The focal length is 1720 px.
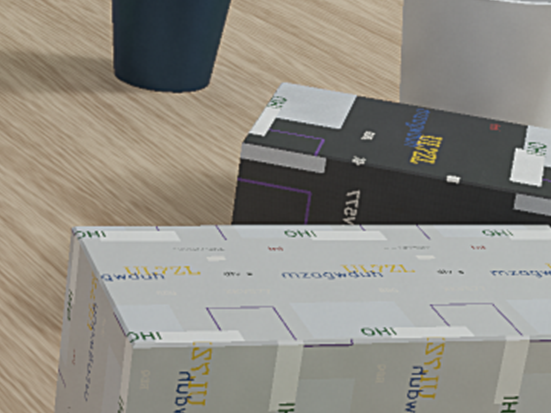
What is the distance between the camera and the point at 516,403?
1.485 ft

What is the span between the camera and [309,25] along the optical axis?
97.7 cm

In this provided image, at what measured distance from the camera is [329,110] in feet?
2.084

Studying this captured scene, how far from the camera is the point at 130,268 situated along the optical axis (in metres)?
0.452

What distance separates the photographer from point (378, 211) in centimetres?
59.2

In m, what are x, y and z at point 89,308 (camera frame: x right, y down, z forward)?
(-0.049, 0.027, 0.453)

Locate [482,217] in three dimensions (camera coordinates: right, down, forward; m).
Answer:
(0.069, 0.004, 0.586)

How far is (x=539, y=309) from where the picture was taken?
1.517ft

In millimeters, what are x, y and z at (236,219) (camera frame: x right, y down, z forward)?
(-14, 5, 603)

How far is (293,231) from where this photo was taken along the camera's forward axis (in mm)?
490

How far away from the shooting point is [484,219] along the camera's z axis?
0.586 m

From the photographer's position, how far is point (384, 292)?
45.9 cm
